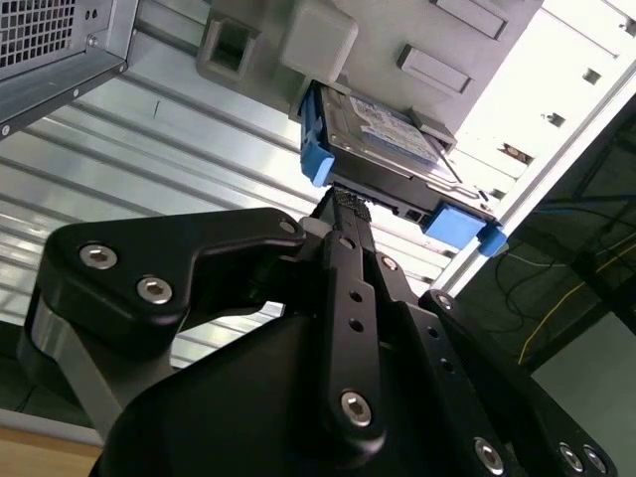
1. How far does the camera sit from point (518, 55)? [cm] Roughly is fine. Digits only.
31
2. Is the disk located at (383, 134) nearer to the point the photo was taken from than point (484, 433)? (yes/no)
no
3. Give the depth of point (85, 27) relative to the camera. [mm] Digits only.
250
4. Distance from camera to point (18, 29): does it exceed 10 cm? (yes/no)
yes
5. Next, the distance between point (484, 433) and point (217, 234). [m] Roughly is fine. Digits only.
0.07
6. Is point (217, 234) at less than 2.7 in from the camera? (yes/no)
no
